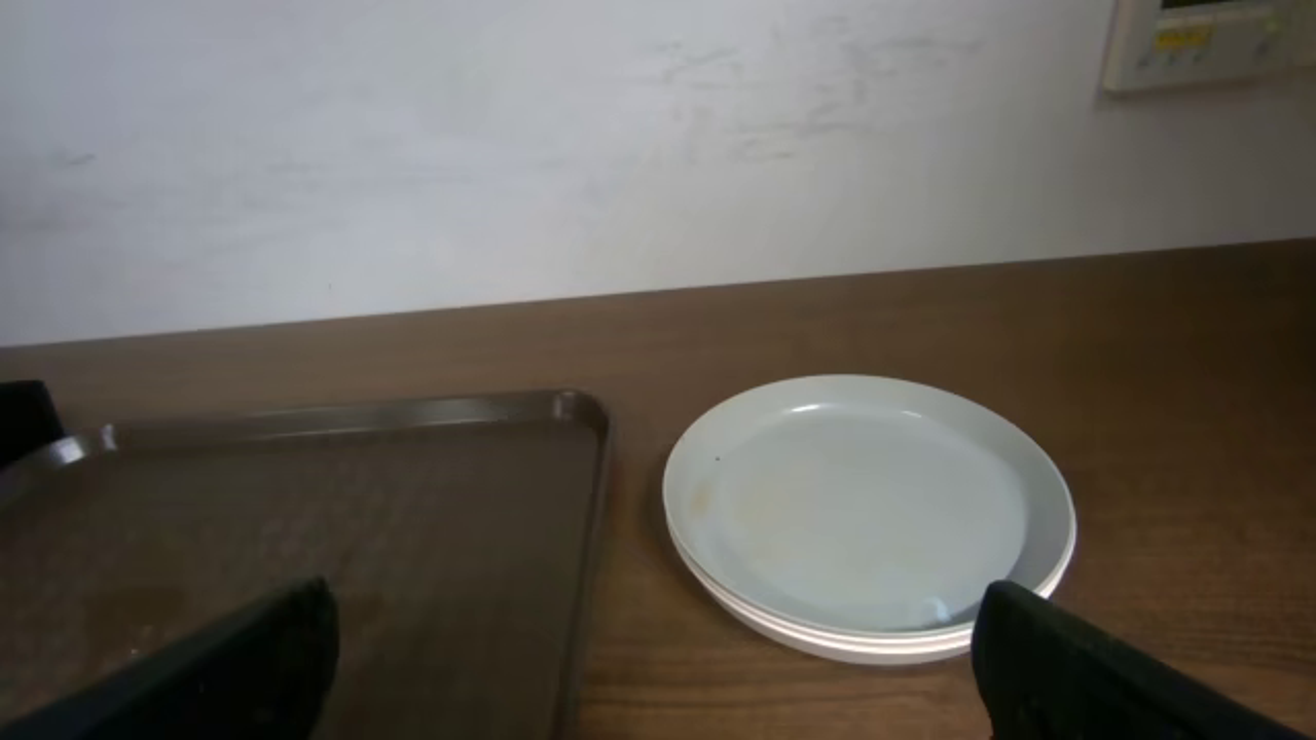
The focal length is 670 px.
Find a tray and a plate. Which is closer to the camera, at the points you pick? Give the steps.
Tray: pixel (426, 500), depth ≈ 38.6 cm
Plate: pixel (866, 496), depth ≈ 34.0 cm
Comparison: 34.0 < 38.6
Closer: plate
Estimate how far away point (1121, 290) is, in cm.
52.9
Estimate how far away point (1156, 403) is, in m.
0.396
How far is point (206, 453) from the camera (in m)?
0.454
